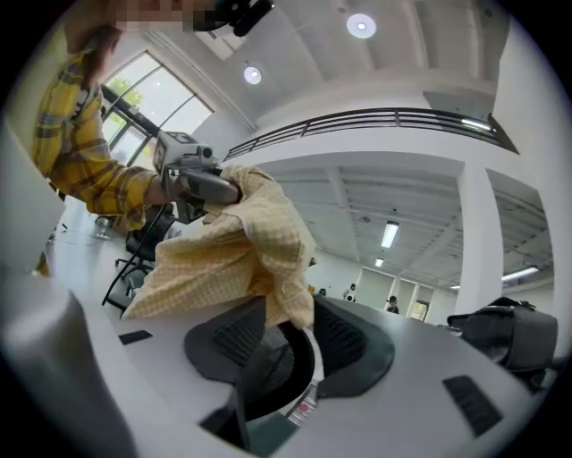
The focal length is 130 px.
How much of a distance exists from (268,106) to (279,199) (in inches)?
195.19

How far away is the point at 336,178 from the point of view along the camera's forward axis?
1800mm

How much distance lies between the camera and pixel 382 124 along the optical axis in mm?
1333

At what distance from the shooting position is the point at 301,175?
236.2cm

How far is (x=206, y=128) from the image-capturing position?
3201 millimetres

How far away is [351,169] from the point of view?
66.68 inches

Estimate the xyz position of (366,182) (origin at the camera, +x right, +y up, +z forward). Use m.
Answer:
(1.171, 0.698, 1.771)

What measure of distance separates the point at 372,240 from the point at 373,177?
2.300 m

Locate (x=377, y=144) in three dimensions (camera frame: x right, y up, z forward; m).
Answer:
(0.876, 0.835, 1.042)

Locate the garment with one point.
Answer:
[286,296]

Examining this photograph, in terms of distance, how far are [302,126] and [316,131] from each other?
538 mm

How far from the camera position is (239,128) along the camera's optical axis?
3947 mm

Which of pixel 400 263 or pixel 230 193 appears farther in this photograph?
pixel 400 263

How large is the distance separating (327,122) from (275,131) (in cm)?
133.4

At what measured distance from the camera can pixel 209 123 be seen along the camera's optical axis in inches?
126.31

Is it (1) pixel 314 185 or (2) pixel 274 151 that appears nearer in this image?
(2) pixel 274 151

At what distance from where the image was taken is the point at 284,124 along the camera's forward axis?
117.51 inches

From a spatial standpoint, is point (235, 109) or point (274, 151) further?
point (235, 109)
